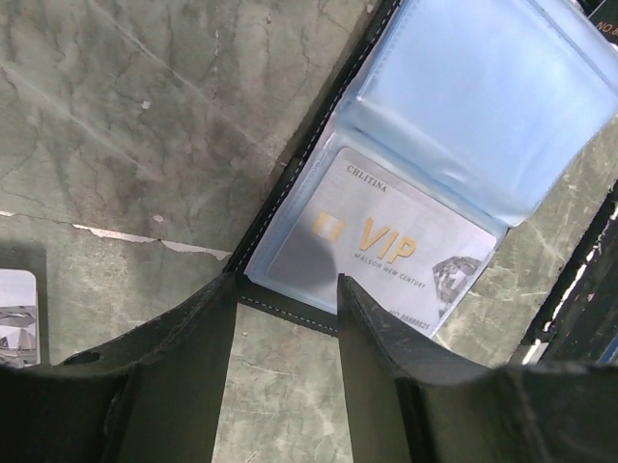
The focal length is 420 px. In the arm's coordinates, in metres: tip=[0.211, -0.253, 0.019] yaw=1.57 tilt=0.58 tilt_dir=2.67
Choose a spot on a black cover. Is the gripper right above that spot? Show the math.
Black cover: at (260, 298)
Where the gripper would land: (281, 274)
Offset right in the picture ≈ -0.008 m
Offset up in the picture ≈ -0.011 m
Picture right, in the arm's axes = (cos(yaw), sin(yaw)) = (cos(1.57), sin(1.57)) = (0.001, 1.000)
Picture up, in the arm's axes = (-sin(yaw), cos(yaw)) = (-1.000, 0.001)
Move = offset right × picture right + offset up × picture up = -0.008 × (0.001, 1.000) + (-0.011) × (-1.000, 0.001) = (0.011, -0.008) m
Target = tip + move = (0.211, -0.253) + (0.011, -0.008) = (0.222, -0.261) m
Length of the move = √(0.011² + (-0.008)²) = 0.014 m
Lined up (within 0.02 m)? 0.014 < 0.02, so yes
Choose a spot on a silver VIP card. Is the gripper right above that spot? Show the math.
Silver VIP card: at (377, 233)
Where the gripper would land: (281, 274)
Offset right in the picture ≈ 0.036 m
Offset up in the picture ≈ 0.014 m
Picture right, in the arm's axes = (cos(yaw), sin(yaw)) = (cos(1.57), sin(1.57)) = (0.001, 1.000)
Picture up, in the arm's axes = (-sin(yaw), cos(yaw)) = (-1.000, 0.001)
Move = offset right × picture right + offset up × picture up = 0.036 × (0.001, 1.000) + 0.014 × (-1.000, 0.001) = (-0.014, 0.036) m
Target = tip + move = (0.211, -0.253) + (-0.014, 0.036) = (0.197, -0.217) m
Length of the move = √((-0.014)² + 0.036²) = 0.039 m
Lined up (within 0.02 m)? 0.039 ≥ 0.02, so no
